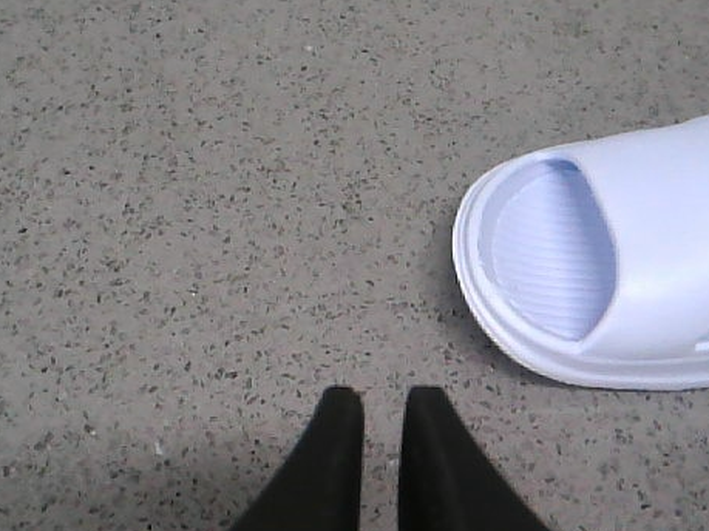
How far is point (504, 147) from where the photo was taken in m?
0.313

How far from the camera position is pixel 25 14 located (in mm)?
339

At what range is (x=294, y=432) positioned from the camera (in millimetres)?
250

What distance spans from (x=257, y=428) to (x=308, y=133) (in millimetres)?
124

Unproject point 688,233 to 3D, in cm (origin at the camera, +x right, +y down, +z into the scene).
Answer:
(10.7, -1.0, 24.2)

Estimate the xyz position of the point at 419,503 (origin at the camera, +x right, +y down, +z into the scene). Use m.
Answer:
(0.008, 0.030, 0.099)

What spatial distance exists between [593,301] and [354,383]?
0.275ft

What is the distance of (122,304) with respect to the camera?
271 mm

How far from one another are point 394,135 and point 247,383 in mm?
121

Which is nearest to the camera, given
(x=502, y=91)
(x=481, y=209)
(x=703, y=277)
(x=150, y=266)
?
(x=703, y=277)

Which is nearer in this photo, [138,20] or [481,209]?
[481,209]

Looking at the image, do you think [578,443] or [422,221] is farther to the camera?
[422,221]

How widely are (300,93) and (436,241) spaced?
0.091 meters

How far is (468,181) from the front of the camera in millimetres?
304

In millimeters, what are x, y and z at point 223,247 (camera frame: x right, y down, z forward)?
(-48, -7, 284)

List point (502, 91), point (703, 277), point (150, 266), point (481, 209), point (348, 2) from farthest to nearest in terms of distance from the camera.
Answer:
point (348, 2) → point (502, 91) → point (150, 266) → point (481, 209) → point (703, 277)

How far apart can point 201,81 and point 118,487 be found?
168 millimetres

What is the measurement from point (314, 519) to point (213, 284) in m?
0.203

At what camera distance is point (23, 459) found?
24.4cm

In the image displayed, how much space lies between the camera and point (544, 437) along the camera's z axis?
0.829 ft

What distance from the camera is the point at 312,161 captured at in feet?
1.001

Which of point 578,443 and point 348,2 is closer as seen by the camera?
point 578,443

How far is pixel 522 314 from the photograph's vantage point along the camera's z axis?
0.241m
